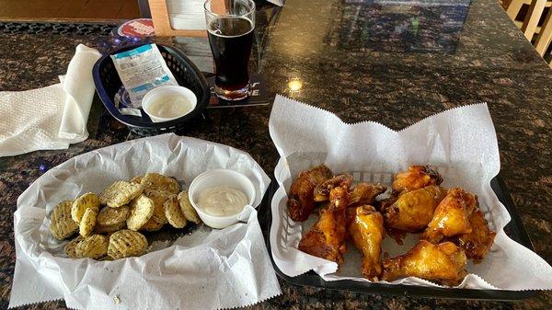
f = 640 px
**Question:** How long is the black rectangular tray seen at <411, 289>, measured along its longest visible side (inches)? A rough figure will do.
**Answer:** About 10 inches.

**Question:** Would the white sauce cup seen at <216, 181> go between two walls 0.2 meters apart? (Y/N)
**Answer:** Y.

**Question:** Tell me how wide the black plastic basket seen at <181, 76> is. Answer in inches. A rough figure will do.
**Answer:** About 6 inches.

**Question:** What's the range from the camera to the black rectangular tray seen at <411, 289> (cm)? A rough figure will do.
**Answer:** About 61 centimeters.

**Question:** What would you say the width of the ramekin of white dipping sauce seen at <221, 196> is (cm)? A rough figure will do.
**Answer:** About 7 centimeters.

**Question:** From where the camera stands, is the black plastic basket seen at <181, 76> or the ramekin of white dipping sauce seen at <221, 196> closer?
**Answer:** The ramekin of white dipping sauce.

